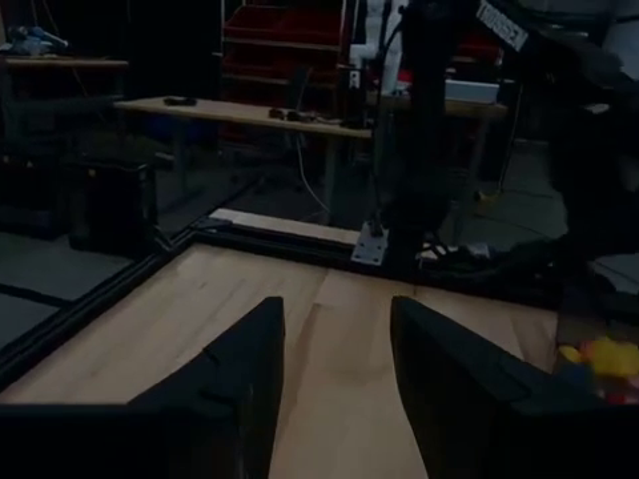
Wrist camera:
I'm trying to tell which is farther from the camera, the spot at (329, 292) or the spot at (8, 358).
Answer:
spot at (329, 292)
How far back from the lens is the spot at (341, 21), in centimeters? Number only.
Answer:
346.3
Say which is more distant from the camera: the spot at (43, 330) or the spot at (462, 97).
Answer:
spot at (462, 97)
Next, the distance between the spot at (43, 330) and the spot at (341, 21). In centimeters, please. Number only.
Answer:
354.3
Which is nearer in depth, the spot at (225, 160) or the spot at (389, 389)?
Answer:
spot at (389, 389)
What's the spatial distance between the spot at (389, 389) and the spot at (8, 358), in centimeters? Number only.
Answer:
40.7
